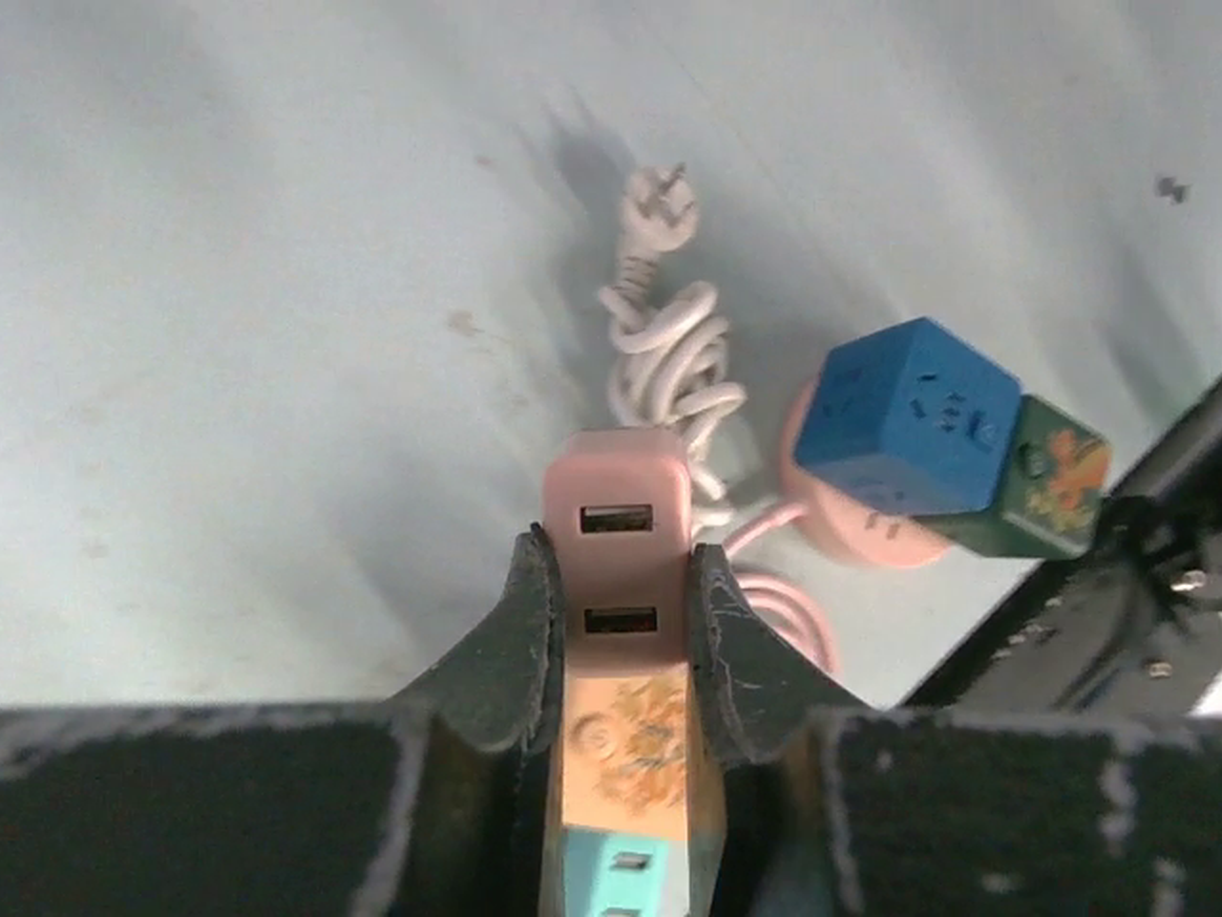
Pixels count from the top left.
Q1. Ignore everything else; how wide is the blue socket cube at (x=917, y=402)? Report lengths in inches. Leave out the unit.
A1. 3.2

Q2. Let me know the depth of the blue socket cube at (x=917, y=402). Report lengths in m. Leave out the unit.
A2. 0.310

